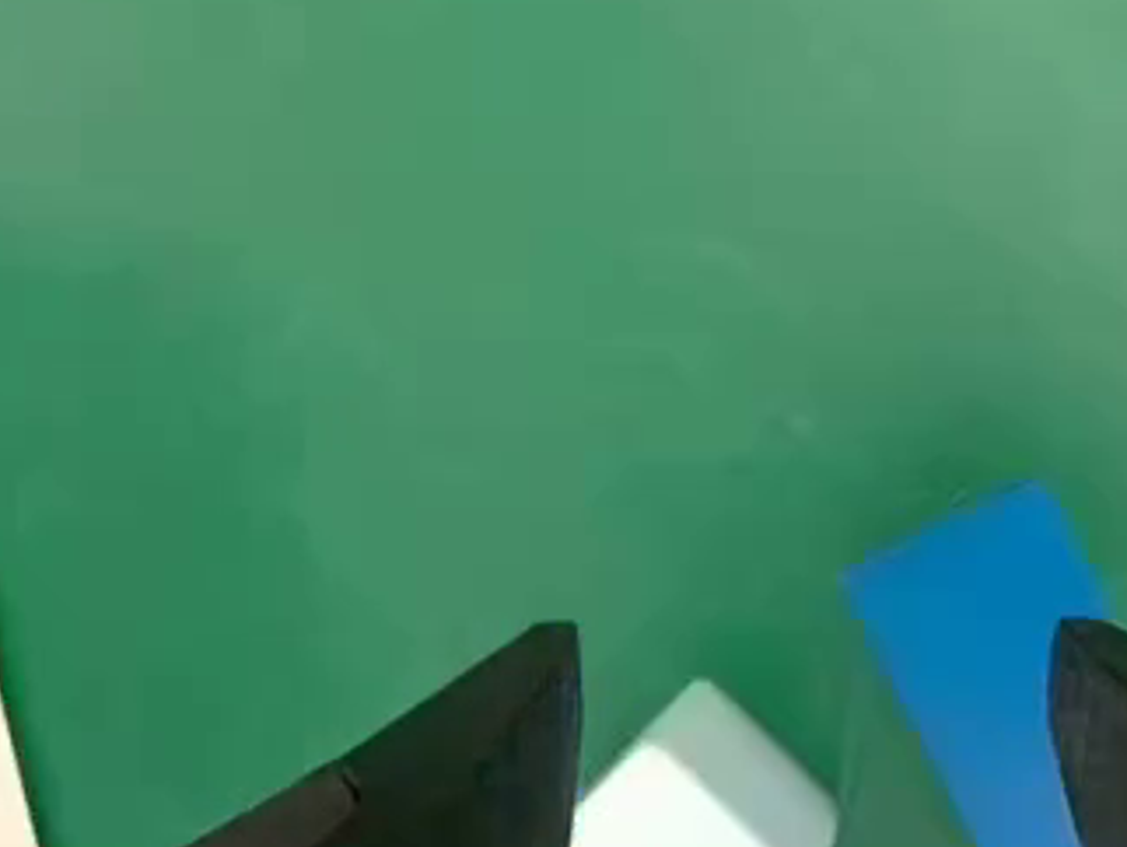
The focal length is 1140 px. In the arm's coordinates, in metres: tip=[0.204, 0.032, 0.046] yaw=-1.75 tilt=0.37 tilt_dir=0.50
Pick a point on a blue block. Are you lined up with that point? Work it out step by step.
Blue block: pixel (964, 600)
Spot straight below the gripper: (856, 591)
Gap right in the picture ≈ 0.013 m
Gap up in the picture ≈ 0.000 m
Picture right, in the arm's axes = (cos(yaw), sin(yaw)) = (cos(-1.75), sin(-1.75)) = (-0.178, -0.984)
Picture up, in the arm's axes = (-sin(yaw), cos(yaw)) = (0.984, -0.178)
Move = gap right × picture right + gap up × picture up = 0.013 × (-0.178, -0.984) + 0.000 × (0.984, -0.178) = (-0.002, -0.013) m
Goal = tip + move = (0.204, 0.032) + (-0.002, -0.013) = (0.202, 0.019) m
Length of the move = √((-0.002)² + (-0.013)²) = 0.013 m
Lined up (within 0.02 m)? 0.013 < 0.02, so yes
